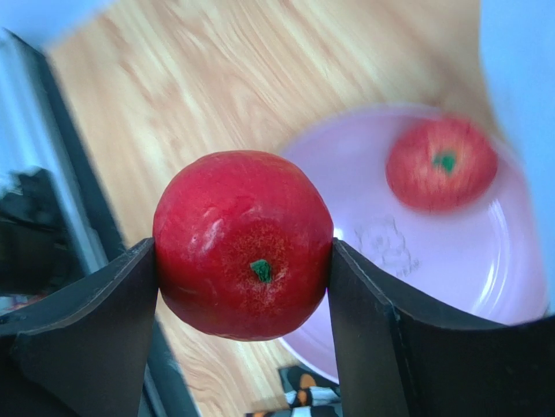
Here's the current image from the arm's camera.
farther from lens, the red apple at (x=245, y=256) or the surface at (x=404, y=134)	The surface at (x=404, y=134).
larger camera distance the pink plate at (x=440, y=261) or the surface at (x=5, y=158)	The surface at (x=5, y=158).
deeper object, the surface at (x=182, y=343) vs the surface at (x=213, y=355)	The surface at (x=213, y=355).
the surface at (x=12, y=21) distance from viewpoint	431 mm.
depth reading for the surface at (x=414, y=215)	292 mm.
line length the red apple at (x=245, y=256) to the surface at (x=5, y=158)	425 mm.
